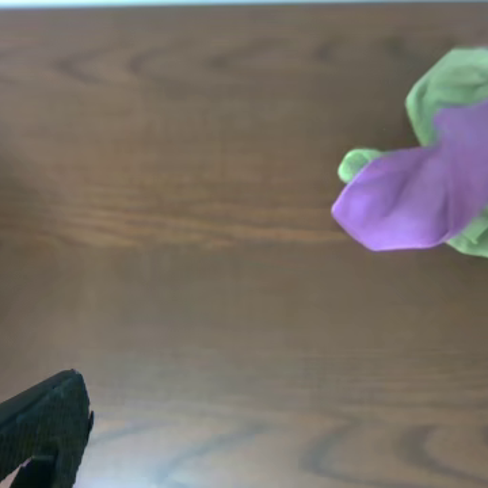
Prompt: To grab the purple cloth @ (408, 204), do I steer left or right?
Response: right

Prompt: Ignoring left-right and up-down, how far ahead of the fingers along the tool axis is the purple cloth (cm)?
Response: 34.2

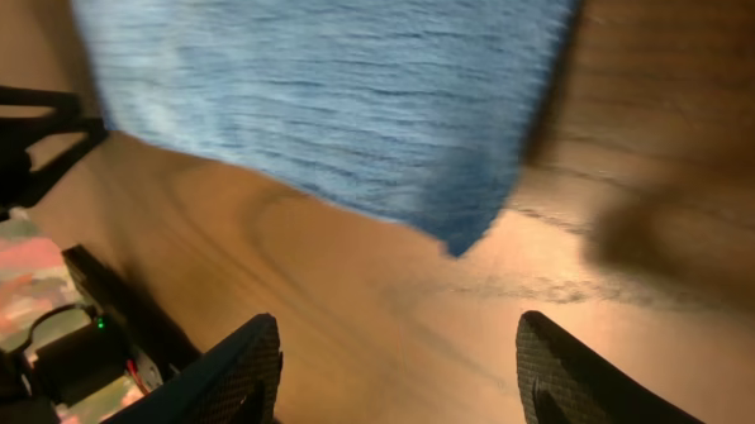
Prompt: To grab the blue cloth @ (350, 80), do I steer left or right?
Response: left

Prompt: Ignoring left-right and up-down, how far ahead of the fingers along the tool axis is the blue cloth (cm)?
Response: 5.4

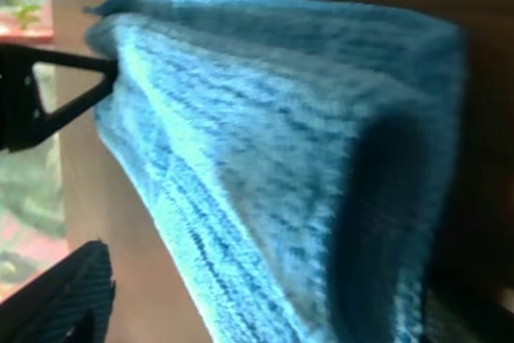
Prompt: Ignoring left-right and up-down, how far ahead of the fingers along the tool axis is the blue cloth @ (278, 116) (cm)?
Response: 1.5

